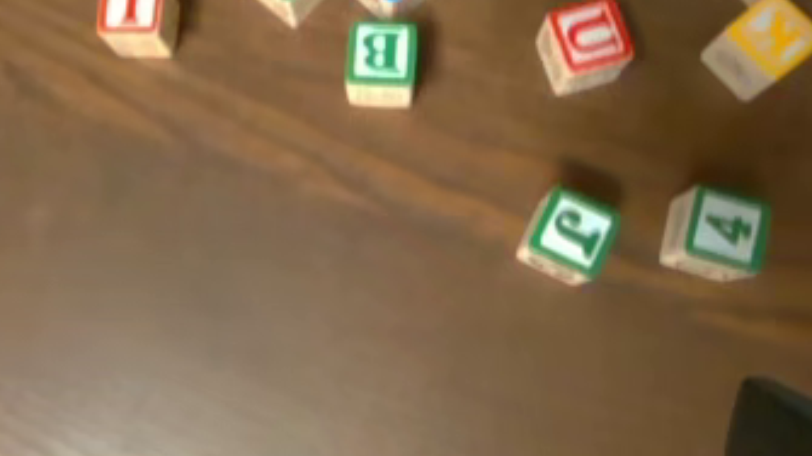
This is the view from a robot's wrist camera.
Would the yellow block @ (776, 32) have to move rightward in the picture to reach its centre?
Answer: no
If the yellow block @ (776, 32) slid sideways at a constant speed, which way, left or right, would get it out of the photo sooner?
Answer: right
